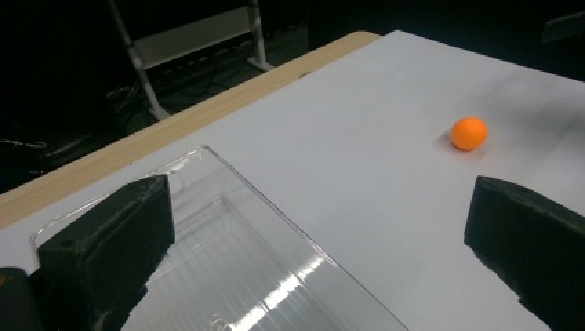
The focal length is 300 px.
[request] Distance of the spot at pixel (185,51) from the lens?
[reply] The spot at pixel (185,51) sits about 168.6 centimeters away.
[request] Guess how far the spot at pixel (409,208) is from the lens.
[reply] Somewhere near 32.4 centimeters.
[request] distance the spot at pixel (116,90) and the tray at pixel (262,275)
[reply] roughly 174.4 centimeters
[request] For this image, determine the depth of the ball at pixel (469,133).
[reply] 35.8 centimeters, roughly.
